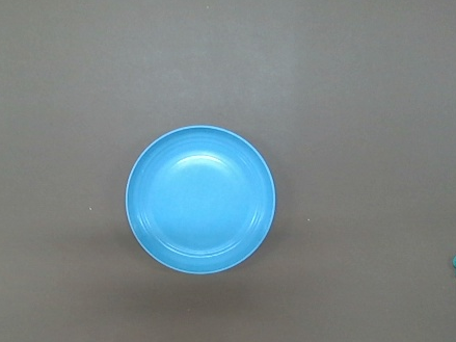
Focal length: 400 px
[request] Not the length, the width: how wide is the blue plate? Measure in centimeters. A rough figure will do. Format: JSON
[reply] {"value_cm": 20}
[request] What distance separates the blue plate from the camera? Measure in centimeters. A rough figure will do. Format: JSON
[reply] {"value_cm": 55}
